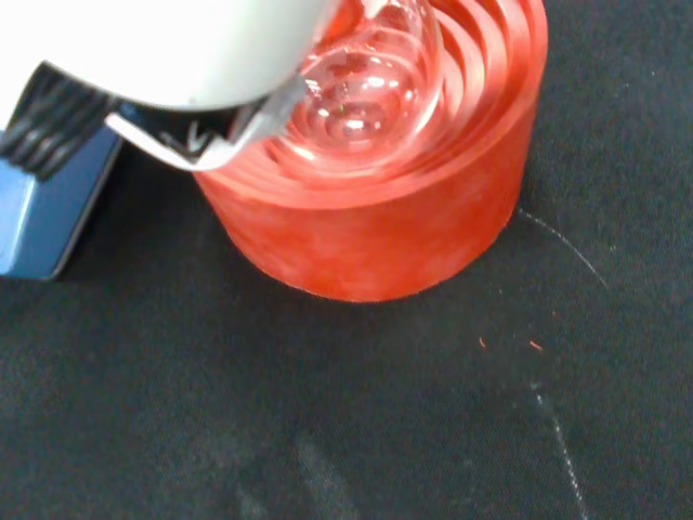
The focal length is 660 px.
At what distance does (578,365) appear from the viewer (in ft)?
0.536

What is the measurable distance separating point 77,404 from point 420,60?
12.5 centimetres

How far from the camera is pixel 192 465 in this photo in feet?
0.540

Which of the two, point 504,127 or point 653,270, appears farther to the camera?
point 653,270

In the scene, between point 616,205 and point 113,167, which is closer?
point 616,205

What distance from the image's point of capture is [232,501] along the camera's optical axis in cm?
15.9

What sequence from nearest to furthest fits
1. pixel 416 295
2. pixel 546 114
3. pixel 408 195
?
pixel 408 195 → pixel 416 295 → pixel 546 114

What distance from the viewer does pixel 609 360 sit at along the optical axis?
16.3 centimetres

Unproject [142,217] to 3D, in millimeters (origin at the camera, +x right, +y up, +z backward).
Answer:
(-62, 13, -200)

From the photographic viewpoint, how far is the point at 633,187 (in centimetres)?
18.3

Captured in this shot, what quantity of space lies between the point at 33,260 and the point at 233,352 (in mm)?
57

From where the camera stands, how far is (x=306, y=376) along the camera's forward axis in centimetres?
17.1

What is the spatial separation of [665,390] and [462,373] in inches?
1.85

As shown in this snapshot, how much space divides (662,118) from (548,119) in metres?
0.031

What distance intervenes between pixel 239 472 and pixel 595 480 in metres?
0.083

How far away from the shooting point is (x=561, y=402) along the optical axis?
16.0 centimetres

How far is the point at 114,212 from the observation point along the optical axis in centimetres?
20.2

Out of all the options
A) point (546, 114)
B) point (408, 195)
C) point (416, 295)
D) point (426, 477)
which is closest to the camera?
point (408, 195)

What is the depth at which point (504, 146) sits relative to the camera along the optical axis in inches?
5.69

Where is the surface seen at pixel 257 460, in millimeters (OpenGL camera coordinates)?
(-22, -49, -163)

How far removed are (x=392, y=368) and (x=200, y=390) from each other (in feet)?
0.165

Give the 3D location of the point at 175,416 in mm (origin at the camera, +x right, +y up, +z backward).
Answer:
(-44, -40, -171)
